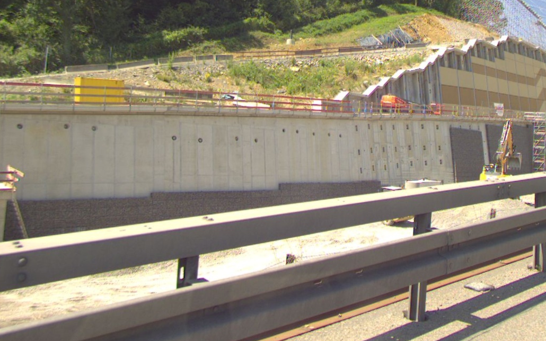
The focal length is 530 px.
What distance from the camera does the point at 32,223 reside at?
29.9 meters

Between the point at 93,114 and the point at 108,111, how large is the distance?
977 mm

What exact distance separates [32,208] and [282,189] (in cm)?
1811

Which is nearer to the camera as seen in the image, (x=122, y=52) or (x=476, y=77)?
(x=122, y=52)

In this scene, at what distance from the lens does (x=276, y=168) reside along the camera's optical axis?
137 ft

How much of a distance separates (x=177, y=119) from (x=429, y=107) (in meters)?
32.5

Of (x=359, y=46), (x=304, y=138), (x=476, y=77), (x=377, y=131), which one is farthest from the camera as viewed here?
(x=476, y=77)

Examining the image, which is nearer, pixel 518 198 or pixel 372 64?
pixel 518 198

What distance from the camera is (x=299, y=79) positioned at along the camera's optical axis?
58.7m

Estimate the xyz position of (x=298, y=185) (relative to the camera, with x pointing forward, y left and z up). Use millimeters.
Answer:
(42628, -2084, -1103)

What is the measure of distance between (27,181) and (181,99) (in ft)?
52.5

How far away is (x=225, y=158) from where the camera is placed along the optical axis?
38.7m

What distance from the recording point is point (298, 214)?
41.1 metres

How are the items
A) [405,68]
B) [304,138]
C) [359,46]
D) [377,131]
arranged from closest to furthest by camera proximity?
[304,138]
[377,131]
[405,68]
[359,46]

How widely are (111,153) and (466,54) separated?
57.5 meters

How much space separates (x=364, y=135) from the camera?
49734 millimetres

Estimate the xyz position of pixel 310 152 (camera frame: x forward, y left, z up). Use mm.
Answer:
(44324, -3235, 1486)

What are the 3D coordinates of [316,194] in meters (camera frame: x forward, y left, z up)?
(43.96, -3.70, -1.84)

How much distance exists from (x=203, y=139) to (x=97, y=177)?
26.0 feet

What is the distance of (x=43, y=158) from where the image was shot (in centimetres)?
3075

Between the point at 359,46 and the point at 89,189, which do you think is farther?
the point at 359,46

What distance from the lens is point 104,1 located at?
62709 mm

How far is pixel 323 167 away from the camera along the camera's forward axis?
4519 centimetres
